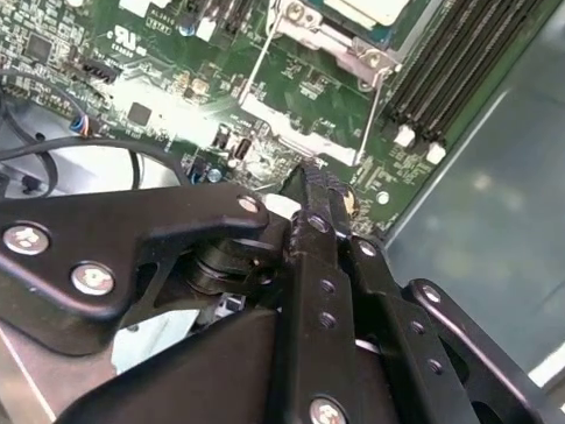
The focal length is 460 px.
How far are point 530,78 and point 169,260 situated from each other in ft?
0.694

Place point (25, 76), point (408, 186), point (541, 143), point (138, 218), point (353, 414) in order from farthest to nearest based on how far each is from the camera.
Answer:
point (408, 186) → point (25, 76) → point (541, 143) → point (138, 218) → point (353, 414)

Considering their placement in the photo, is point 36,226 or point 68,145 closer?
point 36,226

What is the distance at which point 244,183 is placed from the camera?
274 mm

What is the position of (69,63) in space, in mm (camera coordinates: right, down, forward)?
(-111, -77, 240)

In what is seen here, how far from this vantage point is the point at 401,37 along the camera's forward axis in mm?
235

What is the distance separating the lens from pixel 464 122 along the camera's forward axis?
0.257 m

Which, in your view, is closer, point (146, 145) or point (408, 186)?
point (146, 145)

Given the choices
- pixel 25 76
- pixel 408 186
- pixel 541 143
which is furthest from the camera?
pixel 408 186

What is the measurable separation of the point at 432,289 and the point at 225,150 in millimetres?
169

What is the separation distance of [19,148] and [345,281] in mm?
214

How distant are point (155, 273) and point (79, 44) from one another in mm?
189

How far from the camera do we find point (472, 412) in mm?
77

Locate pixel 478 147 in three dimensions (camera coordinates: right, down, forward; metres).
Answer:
(0.104, -0.034, 0.245)

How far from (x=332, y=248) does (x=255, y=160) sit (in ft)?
0.524

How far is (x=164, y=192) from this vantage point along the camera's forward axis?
0.331 feet

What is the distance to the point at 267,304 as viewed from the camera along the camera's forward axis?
0.099 meters

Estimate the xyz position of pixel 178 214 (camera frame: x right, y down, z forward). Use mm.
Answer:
(-21, 1, 96)

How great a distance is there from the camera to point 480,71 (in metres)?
0.244

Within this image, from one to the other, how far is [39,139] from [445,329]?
0.254m

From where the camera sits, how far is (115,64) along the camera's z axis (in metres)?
0.241

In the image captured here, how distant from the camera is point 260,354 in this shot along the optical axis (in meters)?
0.076
